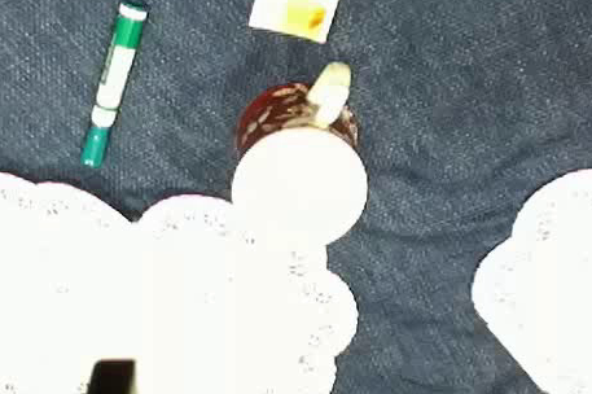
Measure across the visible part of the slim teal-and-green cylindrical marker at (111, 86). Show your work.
True size ≈ 13.4 cm
Opposite edges: (90, 166), (134, 4)
Apparent size = √((134 - 90)² + (166 - 4)²) = 168 px
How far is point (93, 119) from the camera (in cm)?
73.2
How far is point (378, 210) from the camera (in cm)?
77.7
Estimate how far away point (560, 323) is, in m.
0.831
